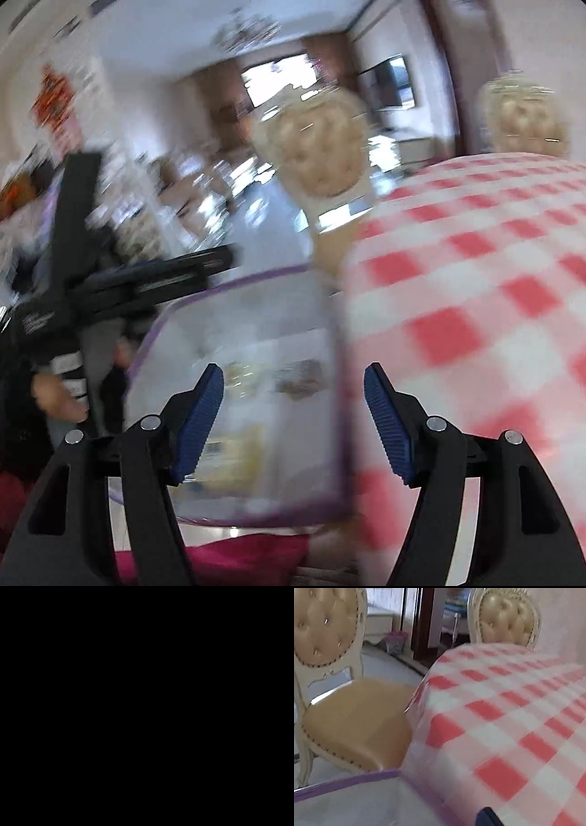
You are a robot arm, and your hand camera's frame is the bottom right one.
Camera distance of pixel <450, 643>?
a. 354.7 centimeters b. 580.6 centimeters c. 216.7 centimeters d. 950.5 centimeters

a

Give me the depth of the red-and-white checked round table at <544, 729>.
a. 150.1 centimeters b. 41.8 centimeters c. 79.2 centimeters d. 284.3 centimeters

b

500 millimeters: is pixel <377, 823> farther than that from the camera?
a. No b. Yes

a

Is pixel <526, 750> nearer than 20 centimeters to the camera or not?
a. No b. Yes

a

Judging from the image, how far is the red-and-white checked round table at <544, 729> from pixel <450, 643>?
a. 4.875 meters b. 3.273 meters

b

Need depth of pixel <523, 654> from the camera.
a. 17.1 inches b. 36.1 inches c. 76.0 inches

b

